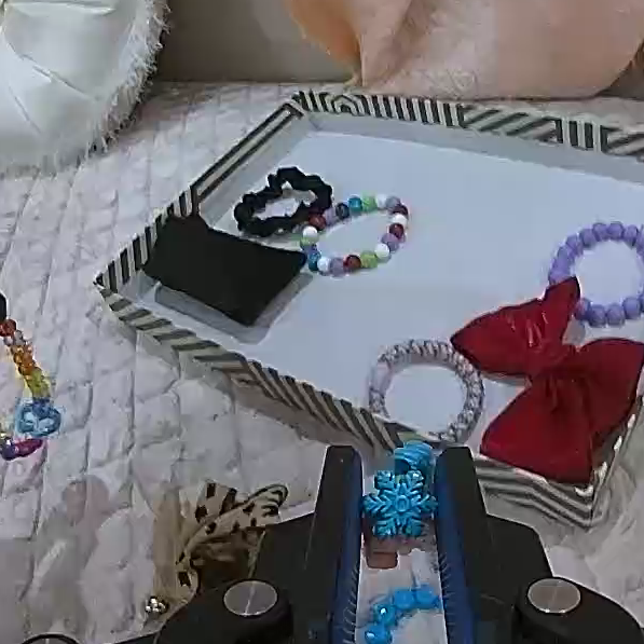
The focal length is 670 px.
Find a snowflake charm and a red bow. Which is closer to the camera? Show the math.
Snowflake charm: pixel (398, 505), depth ≈ 12.2 cm
Red bow: pixel (578, 398), depth ≈ 26.9 cm
Comparison: 12.2 < 26.9
Closer: snowflake charm
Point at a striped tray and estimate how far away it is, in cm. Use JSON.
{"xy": [494, 183], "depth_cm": 41.8}
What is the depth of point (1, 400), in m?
0.400
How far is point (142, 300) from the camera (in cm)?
42.9
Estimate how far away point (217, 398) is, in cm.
35.3
